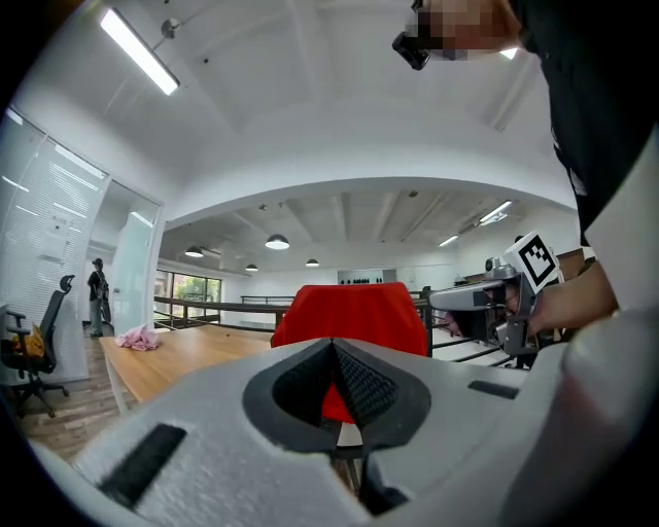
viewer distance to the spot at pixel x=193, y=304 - 5 ft.
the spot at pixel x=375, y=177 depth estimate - 5 ft.
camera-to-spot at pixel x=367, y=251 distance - 24 ft.
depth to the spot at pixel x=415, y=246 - 23 ft.
